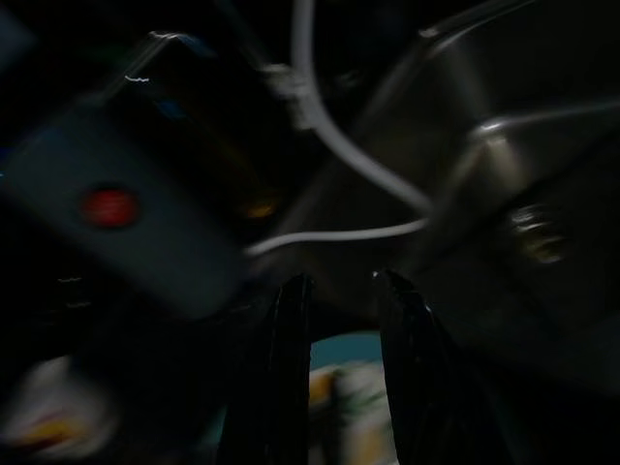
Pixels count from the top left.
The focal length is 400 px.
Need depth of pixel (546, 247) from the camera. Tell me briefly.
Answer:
About 52.4 centimeters.
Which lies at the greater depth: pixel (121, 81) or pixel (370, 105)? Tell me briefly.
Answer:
Pixel (370, 105) is further away.
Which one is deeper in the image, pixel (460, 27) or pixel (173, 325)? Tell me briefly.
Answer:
My answer is pixel (460, 27).
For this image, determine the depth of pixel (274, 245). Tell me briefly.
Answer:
Roughly 51.4 centimeters from the viewpoint.
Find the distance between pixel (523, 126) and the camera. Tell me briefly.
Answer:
About 65.4 centimeters from the camera.
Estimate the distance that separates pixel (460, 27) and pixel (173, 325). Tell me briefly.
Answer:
Estimated: 62.8 centimeters.
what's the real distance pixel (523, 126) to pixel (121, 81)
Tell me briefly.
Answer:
It's about 60.1 centimeters.
